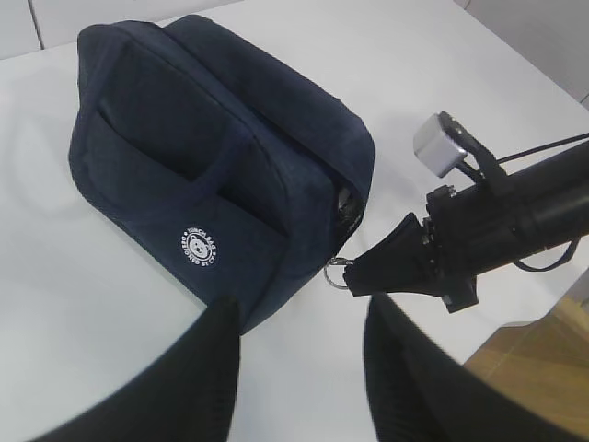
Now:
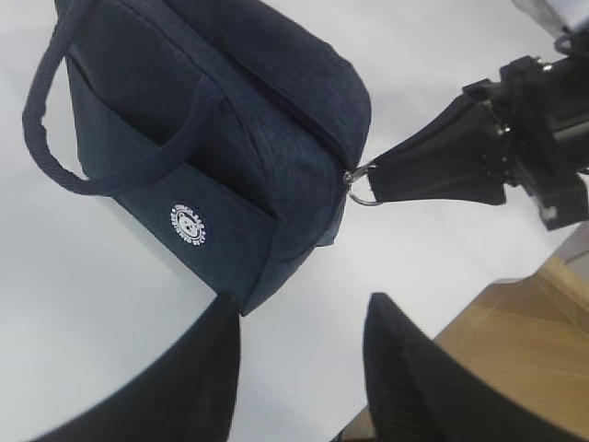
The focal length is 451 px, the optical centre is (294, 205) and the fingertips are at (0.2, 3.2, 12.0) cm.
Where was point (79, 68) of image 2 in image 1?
[99, 108]
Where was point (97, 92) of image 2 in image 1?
[117, 130]
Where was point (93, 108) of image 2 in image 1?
[111, 144]
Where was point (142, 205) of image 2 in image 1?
[150, 229]
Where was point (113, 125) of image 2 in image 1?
[133, 159]
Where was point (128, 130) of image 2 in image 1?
[149, 163]
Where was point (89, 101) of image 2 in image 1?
[107, 138]
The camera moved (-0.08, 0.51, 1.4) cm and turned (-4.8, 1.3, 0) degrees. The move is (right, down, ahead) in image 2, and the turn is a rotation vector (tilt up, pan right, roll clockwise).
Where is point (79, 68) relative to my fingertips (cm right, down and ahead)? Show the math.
Match in image 1: (99, 108)
Lens distortion: small
Corrected for the turn = (99, 108) rotated by (4.8, -1.3, 0) degrees = (82, 66)
Disparity in x = 82 − 79 = 3 px, too small to triangulate
Estimated depth ≈ 30.6 cm
Right of the camera ≈ -14.4 cm
Down from the camera ≈ -9.2 cm
From the fingertips = (right, down, depth) − fingertips = (-14.4, -9.2, 30.6) − (0.2, 3.2, 12.0) = (-14.6, -12.4, 18.6) cm
Between the fingers? no
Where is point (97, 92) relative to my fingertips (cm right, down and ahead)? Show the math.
Match in image 1: (117, 130)
Lens distortion: small
Corrected for the turn = (117, 130) rotated by (4.8, -1.3, 0) degrees = (102, 90)
Disparity in x = 102 − 97 = 5 px, too small to triangulate
Estimated depth ≈ 30.7 cm
Right of the camera = (x − centre x) × depth ÷ focal length = (97 − 294) × 30.7 ÷ 451 = -13.4 cm
Down from the camera = (y − centre y) × depth ÷ focal length = (92 − 205) × 30.7 ÷ 451 = -7.7 cm
From the fingertips = (right, down, depth) − fingertips = (-13.4, -7.7, 30.7) − (0.2, 3.2, 12.0) = (-13.6, -10.9, 18.7) cm
Between the fingers? no
